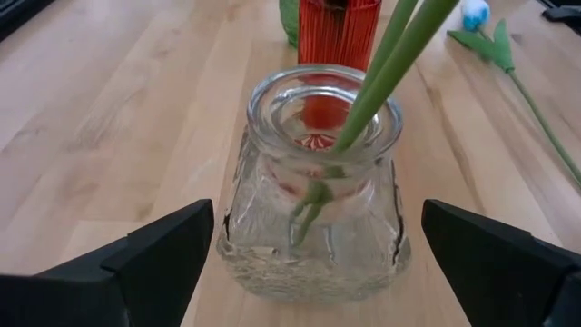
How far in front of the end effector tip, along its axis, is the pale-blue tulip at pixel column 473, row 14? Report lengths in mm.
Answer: I'd say 308 mm.
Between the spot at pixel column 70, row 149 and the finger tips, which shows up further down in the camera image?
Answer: The finger tips are further down in the camera image.
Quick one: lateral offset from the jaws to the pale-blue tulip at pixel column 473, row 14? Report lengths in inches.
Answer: 8.4 in right or so.
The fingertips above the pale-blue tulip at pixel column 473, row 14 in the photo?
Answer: No.
